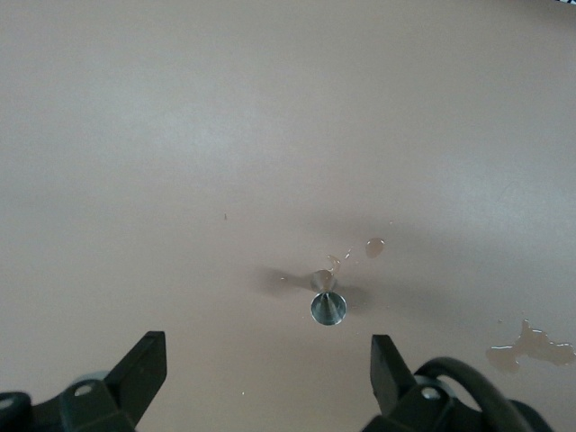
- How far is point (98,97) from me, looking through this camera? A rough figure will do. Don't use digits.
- Fifty-five centimetres
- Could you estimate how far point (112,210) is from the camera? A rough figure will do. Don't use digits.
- Fifty-seven centimetres
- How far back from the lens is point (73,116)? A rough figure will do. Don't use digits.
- Fifty-six centimetres
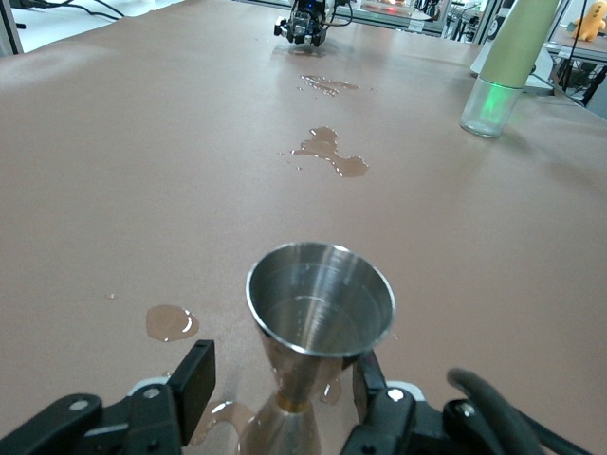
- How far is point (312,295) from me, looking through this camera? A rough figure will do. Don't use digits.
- Fourteen centimetres
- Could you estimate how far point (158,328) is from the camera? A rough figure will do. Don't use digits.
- Twenty-three centimetres
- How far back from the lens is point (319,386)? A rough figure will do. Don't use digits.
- Thirteen centimetres
